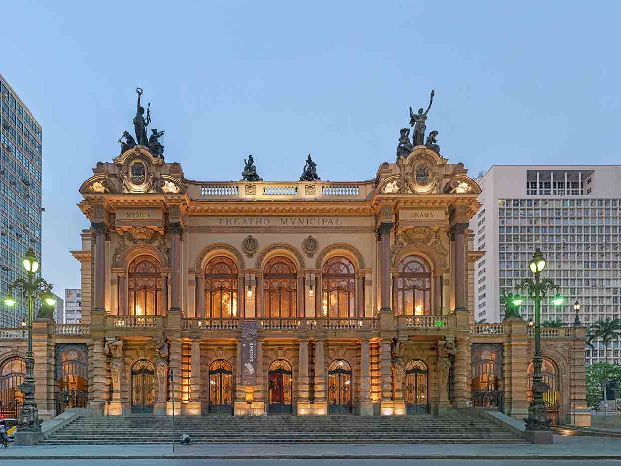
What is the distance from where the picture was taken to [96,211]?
146ft

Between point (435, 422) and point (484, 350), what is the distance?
7.33m

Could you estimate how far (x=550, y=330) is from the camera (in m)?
47.1

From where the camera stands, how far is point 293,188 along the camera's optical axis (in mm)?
46713

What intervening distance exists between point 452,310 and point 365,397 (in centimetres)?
738

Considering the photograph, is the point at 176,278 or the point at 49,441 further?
the point at 176,278

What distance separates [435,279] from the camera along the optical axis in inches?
1813

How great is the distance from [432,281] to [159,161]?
18019mm

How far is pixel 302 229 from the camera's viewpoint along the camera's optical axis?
4644 centimetres

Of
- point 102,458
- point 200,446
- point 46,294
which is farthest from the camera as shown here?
point 46,294

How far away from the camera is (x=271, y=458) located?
2848 centimetres

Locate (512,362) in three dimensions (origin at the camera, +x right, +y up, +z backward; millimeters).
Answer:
(11947, -7679, -44799)

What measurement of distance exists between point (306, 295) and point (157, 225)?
990 centimetres

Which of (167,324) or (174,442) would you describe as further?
(167,324)

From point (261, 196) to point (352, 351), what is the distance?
1095cm

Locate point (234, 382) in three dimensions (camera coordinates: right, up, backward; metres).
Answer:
(-4.52, -8.92, -45.16)

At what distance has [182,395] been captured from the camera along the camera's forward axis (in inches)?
1716

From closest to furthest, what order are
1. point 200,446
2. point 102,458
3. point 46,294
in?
point 102,458
point 200,446
point 46,294

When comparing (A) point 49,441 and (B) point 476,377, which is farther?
(B) point 476,377

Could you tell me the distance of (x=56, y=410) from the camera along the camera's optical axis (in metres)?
44.3

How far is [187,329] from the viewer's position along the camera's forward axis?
43423mm

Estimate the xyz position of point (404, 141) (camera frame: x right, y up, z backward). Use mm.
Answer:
(5743, 5605, -46414)

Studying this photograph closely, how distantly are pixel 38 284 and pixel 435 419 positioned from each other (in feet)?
71.1
